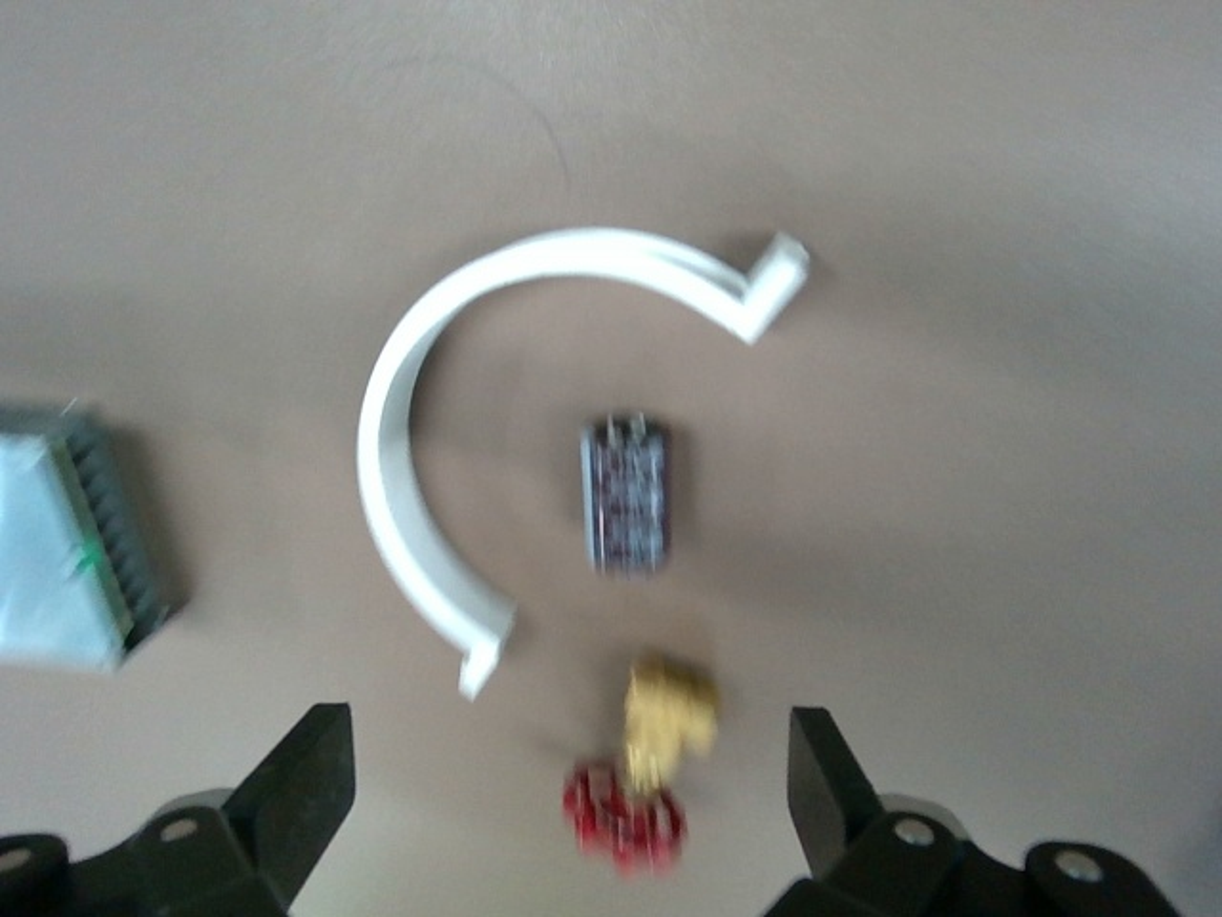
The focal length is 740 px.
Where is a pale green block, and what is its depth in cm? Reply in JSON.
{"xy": [58, 554], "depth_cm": 27.6}
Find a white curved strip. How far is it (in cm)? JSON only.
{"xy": [384, 461], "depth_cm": 25.8}
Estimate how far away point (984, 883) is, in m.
0.100
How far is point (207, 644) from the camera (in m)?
0.336
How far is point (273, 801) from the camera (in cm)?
11.7
